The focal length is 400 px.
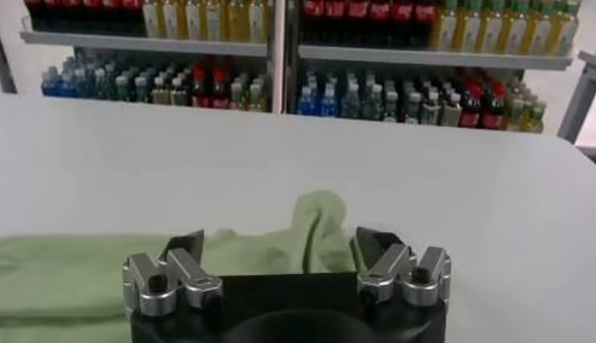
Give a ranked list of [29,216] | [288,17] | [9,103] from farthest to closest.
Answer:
[288,17] > [9,103] > [29,216]

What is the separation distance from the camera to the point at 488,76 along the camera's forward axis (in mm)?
1482

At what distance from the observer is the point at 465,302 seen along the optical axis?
29.9 centimetres

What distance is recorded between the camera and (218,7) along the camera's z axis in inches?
51.81

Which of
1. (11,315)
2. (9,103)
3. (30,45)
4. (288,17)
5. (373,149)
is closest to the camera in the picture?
(11,315)

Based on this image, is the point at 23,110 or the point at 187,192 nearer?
the point at 187,192

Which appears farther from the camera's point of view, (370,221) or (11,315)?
(370,221)

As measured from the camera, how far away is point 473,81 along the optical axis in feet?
4.690

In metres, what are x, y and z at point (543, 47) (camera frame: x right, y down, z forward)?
(0.784, -0.395, 1.291)

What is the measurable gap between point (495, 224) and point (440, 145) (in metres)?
0.171

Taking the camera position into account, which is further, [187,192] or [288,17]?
[288,17]

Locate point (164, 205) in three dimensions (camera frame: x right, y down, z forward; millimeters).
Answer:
(-131, 34, 389)

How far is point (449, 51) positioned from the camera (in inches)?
51.85

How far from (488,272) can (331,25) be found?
115.0 centimetres

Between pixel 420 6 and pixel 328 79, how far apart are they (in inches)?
15.62

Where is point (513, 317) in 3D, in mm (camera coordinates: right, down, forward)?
(156, 105, 288)

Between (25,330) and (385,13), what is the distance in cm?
128.1

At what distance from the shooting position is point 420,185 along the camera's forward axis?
446mm

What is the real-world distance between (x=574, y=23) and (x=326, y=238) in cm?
134.1

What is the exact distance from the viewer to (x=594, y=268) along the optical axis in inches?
13.29

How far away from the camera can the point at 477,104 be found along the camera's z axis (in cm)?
136.5

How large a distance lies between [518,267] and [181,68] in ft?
4.894

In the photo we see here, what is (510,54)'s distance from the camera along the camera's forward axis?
1.291 m
